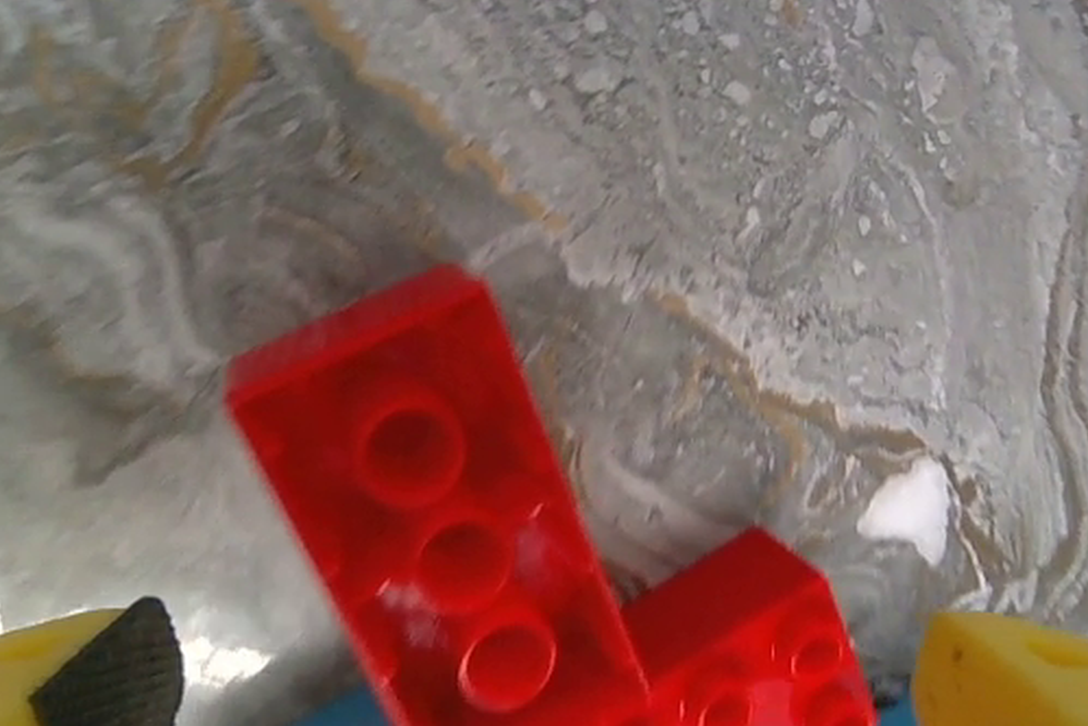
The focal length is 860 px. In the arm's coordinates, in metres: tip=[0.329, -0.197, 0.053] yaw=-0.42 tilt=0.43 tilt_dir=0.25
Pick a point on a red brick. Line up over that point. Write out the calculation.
Red brick: pixel (450, 552)
Spot straight below the gripper: (496, 593)
Offset right in the picture ≈ -0.006 m
Offset up in the picture ≈ 0.006 m
Picture right, in the arm's axes = (cos(yaw), sin(yaw)) = (cos(-0.42), sin(-0.42)) = (0.913, -0.408)
Picture up, in the arm's axes = (-sin(yaw), cos(yaw)) = (0.408, 0.913)
Move = offset right × picture right + offset up × picture up = -0.006 × (0.913, -0.408) + 0.006 × (0.408, 0.913) = (-0.003, 0.008) m
Target = tip + move = (0.329, -0.197) + (-0.003, 0.008) = (0.326, -0.189) m
Distance to move = √((-0.003)² + 0.008²) = 0.009 m
Already lined up (within 0.02 m)? 0.009 < 0.02, so yes
